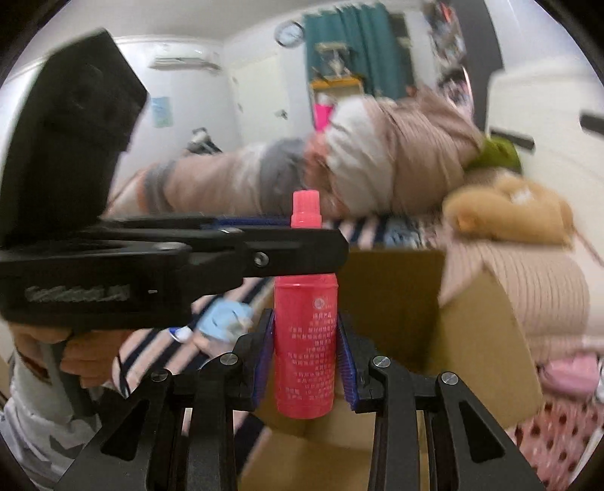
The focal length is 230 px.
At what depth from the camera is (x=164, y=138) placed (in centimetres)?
214.2

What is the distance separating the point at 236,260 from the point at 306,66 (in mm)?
3234

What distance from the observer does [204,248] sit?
0.063 m

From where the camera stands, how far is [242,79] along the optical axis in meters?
2.689

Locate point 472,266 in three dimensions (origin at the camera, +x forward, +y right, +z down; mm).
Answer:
(297, 272, 13)

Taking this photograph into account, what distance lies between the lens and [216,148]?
7.757ft

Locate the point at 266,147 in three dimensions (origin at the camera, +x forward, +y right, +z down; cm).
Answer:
(71.1, -11.7, -36.7)

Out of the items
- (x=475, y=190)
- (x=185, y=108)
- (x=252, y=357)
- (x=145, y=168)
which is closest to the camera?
(x=252, y=357)

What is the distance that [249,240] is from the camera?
75mm

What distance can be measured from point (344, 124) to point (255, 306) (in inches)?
19.43

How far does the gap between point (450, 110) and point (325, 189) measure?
1.476 ft

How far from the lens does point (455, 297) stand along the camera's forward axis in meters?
0.189

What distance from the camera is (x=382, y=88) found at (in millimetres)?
2073

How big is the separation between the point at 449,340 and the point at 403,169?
47.2 cm

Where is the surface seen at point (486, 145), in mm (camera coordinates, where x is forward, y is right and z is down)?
(500, 589, -356)

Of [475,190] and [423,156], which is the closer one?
[475,190]

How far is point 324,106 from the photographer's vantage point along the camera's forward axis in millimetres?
2233

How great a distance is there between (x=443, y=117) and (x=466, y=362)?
0.638m

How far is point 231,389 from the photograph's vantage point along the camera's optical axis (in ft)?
0.215

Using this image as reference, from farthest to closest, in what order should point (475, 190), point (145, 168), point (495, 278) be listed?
point (145, 168) > point (475, 190) > point (495, 278)

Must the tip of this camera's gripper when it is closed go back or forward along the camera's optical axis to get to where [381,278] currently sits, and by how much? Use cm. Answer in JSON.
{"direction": "forward", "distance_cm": 8.7}

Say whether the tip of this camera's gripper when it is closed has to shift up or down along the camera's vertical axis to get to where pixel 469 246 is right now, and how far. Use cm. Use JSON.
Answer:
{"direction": "up", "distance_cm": 5.8}

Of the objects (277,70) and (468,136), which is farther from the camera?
(277,70)

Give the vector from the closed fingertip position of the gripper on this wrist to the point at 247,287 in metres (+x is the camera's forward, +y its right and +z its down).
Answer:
(0.348, -0.115, 0.025)

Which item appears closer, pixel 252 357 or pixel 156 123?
pixel 252 357

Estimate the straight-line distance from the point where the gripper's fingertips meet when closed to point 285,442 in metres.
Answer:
0.098

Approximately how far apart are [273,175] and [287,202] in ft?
0.310
